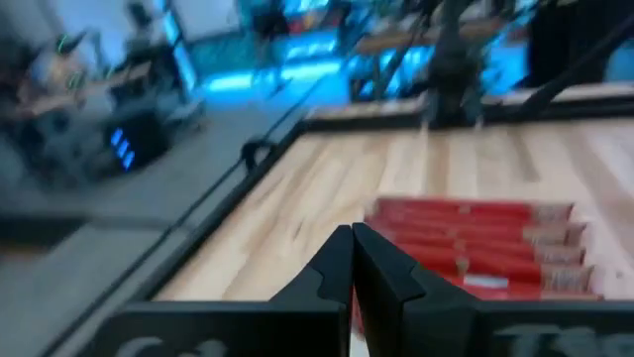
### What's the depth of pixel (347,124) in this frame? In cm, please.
90.0 cm.

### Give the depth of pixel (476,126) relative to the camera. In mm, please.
Around 731 mm.

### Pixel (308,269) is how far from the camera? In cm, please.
Looks like 7.2 cm.

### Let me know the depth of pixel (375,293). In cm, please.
Maybe 7.5 cm.

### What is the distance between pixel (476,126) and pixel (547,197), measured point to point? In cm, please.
Around 28.4 cm.

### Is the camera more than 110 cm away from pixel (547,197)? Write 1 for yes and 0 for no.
0

